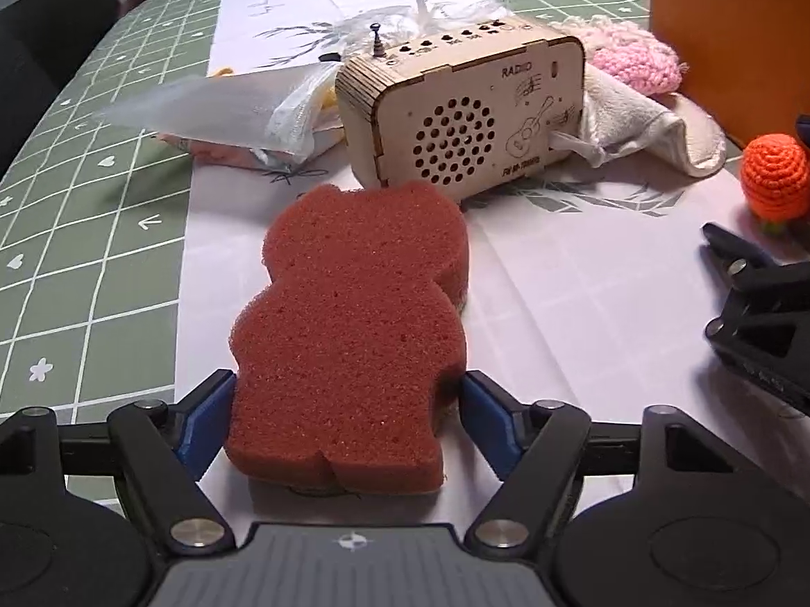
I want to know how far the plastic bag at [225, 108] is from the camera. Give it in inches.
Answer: 10
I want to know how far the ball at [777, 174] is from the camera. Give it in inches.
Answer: 7
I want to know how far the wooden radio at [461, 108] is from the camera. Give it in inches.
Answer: 8
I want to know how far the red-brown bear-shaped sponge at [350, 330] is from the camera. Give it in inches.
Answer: 6
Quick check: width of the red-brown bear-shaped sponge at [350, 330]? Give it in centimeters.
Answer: 7
